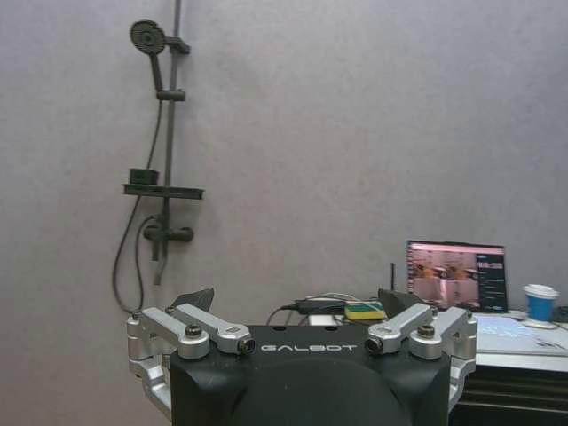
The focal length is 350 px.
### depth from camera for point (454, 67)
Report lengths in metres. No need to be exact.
The depth is 1.31 metres.

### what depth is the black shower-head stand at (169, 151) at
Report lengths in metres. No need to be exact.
Depth: 1.30 metres.

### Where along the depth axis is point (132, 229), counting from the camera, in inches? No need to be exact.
The camera is 54 inches from point (132, 229).

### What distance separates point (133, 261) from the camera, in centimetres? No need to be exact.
Roughly 138 centimetres.

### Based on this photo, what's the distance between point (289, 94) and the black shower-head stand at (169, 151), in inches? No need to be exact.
Best guess: 20 inches.

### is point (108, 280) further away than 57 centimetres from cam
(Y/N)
Y

